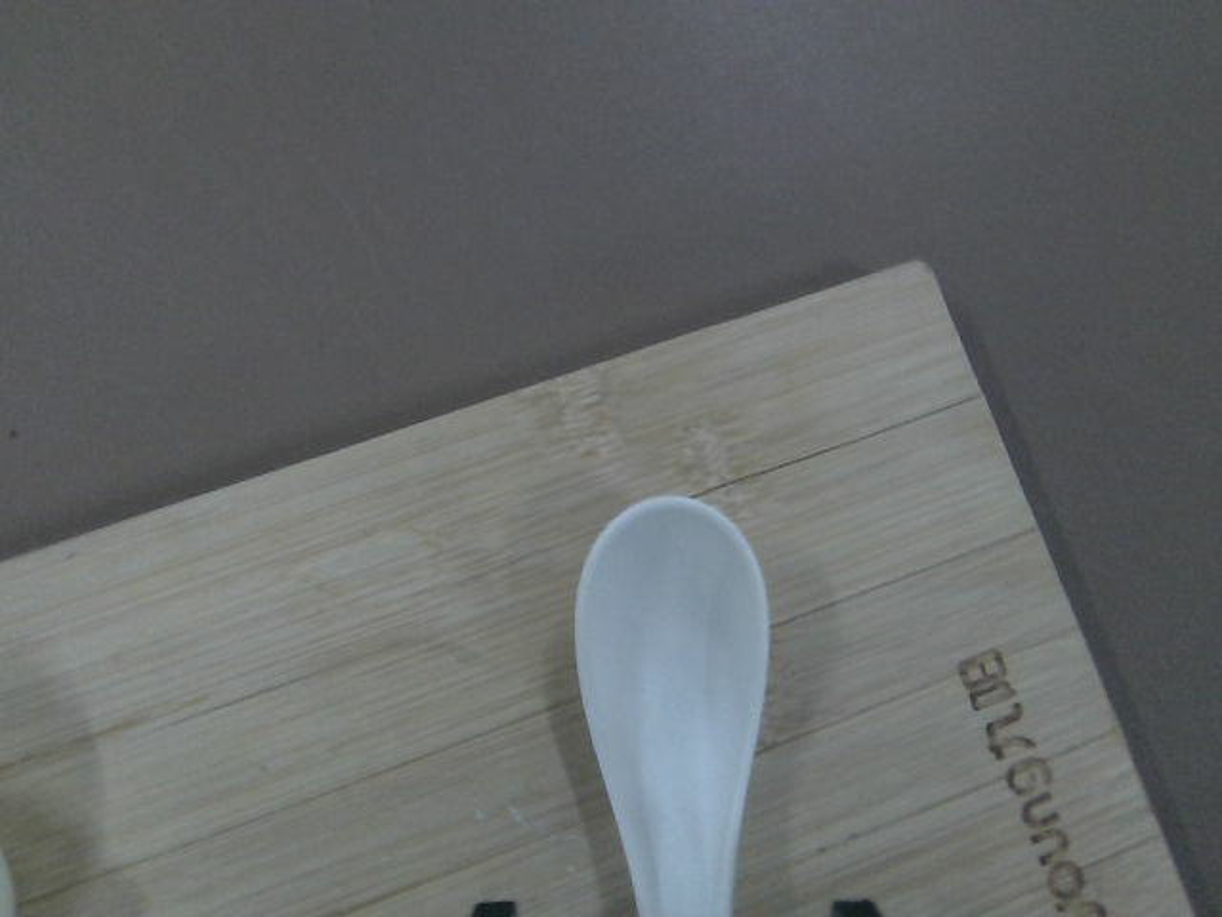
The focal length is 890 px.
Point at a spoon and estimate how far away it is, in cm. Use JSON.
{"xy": [673, 600], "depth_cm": 17.0}
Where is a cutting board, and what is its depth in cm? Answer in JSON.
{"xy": [291, 686], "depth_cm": 17.4}
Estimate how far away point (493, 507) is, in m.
0.182
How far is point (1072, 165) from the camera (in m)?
0.220
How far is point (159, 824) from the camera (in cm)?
16.8
